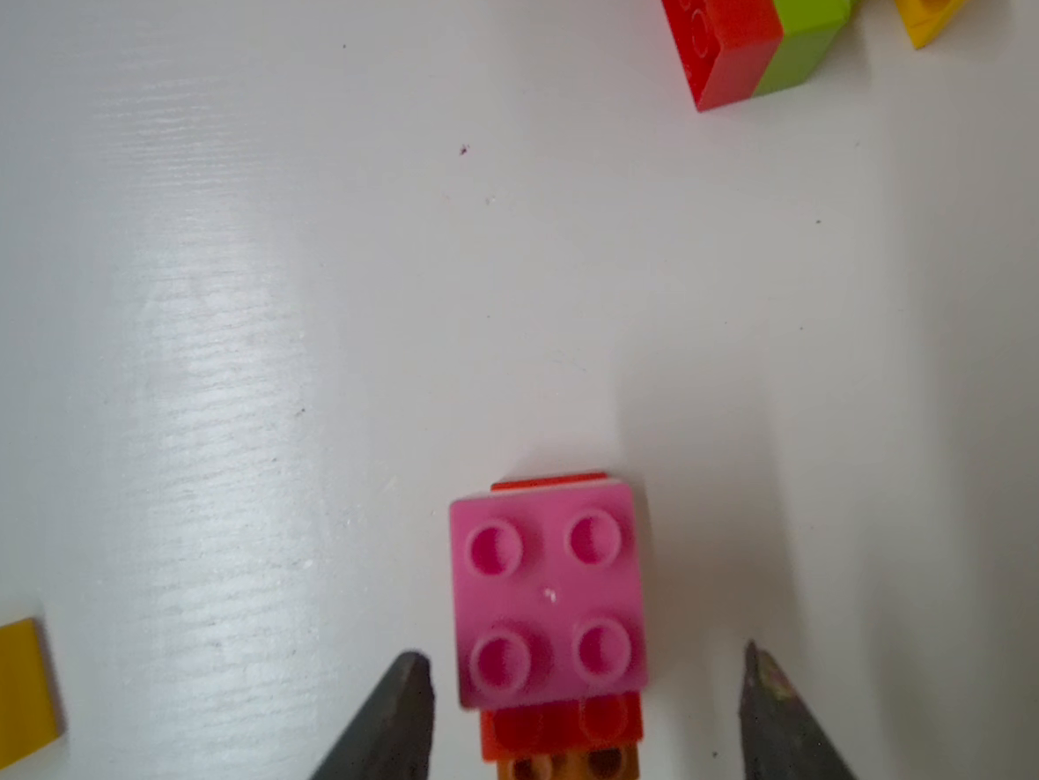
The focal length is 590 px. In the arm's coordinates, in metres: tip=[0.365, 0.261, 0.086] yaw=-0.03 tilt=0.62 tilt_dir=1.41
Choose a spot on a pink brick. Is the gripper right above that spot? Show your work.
Pink brick: pixel (551, 608)
Spot straight below the gripper: (572, 659)
Offset right in the picture ~ -0.004 m
Offset up in the picture ~ 0.008 m
Picture right, in the arm's axes = (cos(yaw), sin(yaw)) = (cos(-0.03), sin(-0.03)) = (1.000, -0.030)
Picture up, in the arm's axes = (-sin(yaw), cos(yaw)) = (0.030, 1.000)
Move = offset right * picture right + offset up * picture up = -0.004 * (1.000, -0.030) + 0.008 * (0.030, 1.000) = (-0.004, 0.008) m
New position = tip + move = (0.365, 0.261) + (-0.004, 0.008) = (0.361, 0.269) m
Distance to move = sqrt((-0.004)**2 + 0.008**2) = 0.009 m
Lined up (within 0.02 m)? 0.009 < 0.02, so yes
